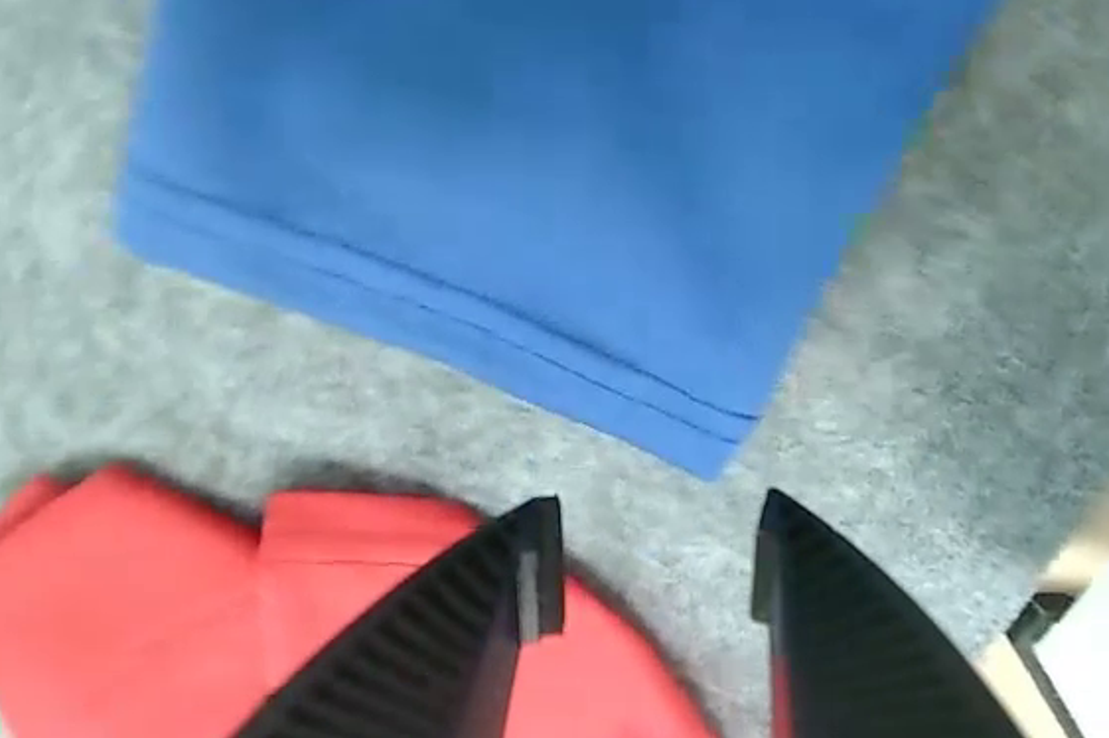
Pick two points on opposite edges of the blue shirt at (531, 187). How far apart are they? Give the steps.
True span ≈ 16.9 cm
Edges: (119, 187), (881, 187)
Apparent span = 881 − 119 = 762 px
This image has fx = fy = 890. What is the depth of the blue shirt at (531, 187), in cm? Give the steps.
Distance = focal length × true span ÷ apparent span = 890 × 16.9 ÷ 762 = 19.7 cm
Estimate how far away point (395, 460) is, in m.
0.225
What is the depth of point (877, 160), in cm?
19.1
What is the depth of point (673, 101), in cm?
18.7
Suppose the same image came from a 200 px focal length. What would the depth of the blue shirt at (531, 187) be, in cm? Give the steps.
Distance = focal length × true span ÷ apparent span = 200 × 16.9 ÷ 762 = 4.4 cm
